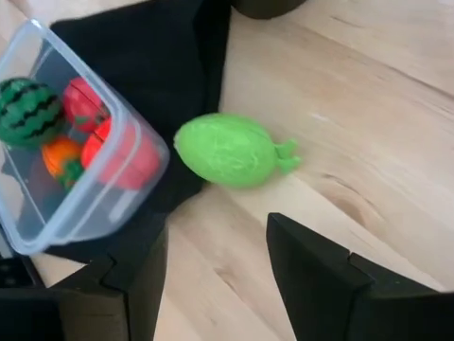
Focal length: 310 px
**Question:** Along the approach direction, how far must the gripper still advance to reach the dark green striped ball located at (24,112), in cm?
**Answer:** Close to 14.3 centimeters.

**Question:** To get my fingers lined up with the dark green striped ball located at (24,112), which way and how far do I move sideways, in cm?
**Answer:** From here, 14.3 centimeters to the left.

